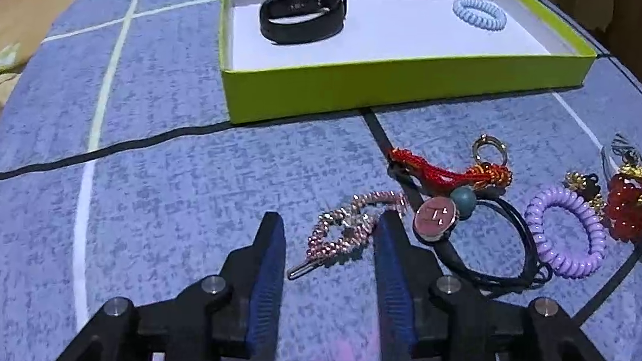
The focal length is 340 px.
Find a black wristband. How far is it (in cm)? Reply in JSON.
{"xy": [302, 2], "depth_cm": 25.0}
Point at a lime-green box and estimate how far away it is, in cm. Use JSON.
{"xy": [402, 46], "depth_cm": 23.5}
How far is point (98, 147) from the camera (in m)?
0.156
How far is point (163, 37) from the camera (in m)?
0.234
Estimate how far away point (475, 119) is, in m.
0.189
